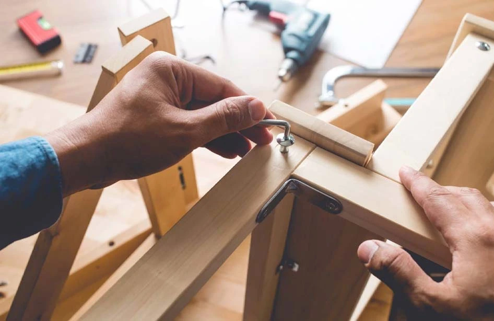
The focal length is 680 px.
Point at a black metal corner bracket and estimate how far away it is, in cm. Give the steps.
Pixel: (303, 194)
Opposite edges: (260, 208), (338, 200)
Size in the image = sqrt((338 - 260)^2 + (208 - 200)^2) = 78 px
Actual size: about 6.6 cm
Distance = focal length * actual size / size in the image = 680 * 6.6 / 78 = 57.5 cm
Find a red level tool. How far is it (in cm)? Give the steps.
Pixel: (39, 31)
Opposite edges: (23, 16), (55, 47)
Size in the image = sqrt((55 - 23)^2 + (47 - 16)^2) = 45 px
Actual size: about 6.9 cm
Distance = focal length * actual size / size in the image = 680 * 6.9 / 45 = 104.3 cm
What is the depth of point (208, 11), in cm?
113.6
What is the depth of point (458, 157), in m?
0.80
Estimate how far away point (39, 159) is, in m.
0.56
